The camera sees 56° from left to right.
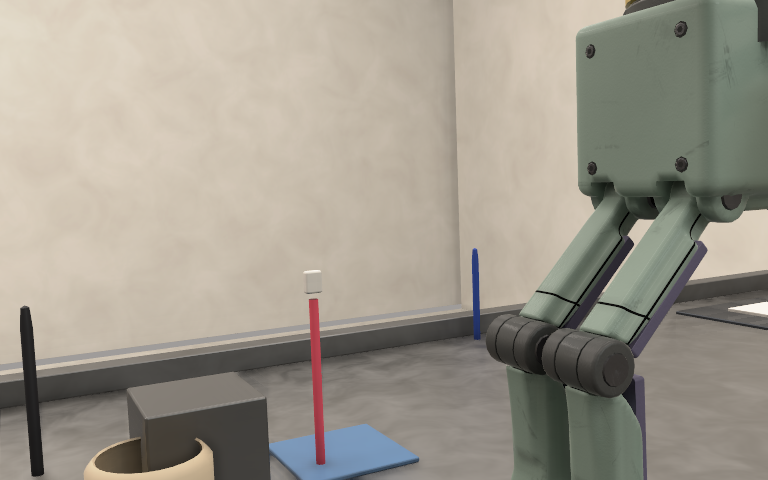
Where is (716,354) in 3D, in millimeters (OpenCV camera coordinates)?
(417, 144, 910)

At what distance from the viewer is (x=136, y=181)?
4951 mm

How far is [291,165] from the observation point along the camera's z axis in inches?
214.90

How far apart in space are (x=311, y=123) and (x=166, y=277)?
5.136 ft

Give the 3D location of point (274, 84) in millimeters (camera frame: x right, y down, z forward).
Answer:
(-809, -1149, 5362)

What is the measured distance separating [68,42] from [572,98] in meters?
3.29

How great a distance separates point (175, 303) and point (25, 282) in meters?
0.96

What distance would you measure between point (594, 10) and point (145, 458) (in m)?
4.53

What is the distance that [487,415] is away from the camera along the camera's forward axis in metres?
0.71

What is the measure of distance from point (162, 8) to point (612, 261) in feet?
17.24

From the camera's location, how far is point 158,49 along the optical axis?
496.9 cm

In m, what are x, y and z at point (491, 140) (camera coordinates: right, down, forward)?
(0.814, -0.753, 5.492)

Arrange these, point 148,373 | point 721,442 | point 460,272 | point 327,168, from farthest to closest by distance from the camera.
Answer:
point 460,272 → point 327,168 → point 148,373 → point 721,442

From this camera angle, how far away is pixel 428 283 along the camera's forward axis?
6.07 metres

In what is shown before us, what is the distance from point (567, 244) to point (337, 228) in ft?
5.89

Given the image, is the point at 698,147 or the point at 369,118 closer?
the point at 698,147

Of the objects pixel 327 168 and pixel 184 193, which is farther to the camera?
pixel 327 168

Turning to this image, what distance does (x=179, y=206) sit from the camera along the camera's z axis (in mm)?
5093

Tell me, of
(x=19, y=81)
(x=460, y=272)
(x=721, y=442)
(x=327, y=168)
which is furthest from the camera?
(x=460, y=272)

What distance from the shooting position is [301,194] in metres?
5.51

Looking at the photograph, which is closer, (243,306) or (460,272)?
(243,306)

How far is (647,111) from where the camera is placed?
206 mm

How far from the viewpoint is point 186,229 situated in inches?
201.76
